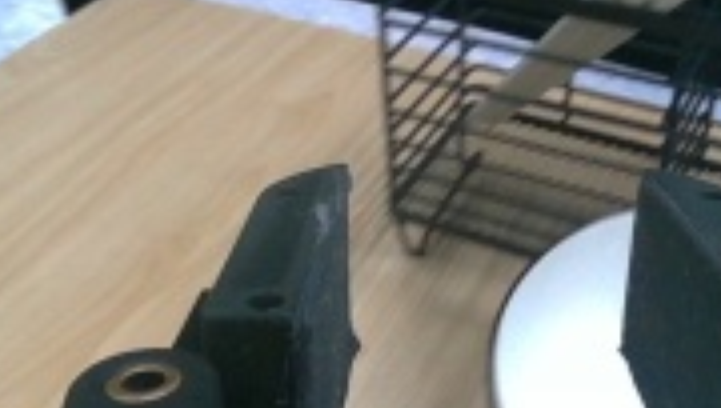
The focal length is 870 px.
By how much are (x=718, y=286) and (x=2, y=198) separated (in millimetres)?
377

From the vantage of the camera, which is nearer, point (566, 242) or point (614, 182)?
point (566, 242)

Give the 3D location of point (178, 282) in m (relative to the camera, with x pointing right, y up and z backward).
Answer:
(-0.072, -0.031, -0.351)

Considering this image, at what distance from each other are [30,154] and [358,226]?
0.555ft

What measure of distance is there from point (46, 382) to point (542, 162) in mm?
226

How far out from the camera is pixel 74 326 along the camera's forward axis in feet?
1.107

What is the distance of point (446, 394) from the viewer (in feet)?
0.988

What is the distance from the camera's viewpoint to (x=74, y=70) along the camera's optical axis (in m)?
0.486

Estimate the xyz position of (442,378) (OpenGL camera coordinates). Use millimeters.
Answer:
(29, -62, -306)

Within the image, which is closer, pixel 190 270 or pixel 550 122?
pixel 190 270

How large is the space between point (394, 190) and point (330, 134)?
0.308 feet

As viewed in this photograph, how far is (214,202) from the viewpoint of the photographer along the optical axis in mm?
391

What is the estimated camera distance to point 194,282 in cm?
35.1

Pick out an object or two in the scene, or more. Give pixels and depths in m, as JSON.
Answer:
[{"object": "bowls", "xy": [566, 394], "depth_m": 0.184}]

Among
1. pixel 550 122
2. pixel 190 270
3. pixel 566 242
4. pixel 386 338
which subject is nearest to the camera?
pixel 566 242

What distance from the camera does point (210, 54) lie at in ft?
1.608

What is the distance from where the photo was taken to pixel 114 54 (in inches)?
19.53

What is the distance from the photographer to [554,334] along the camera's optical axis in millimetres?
197
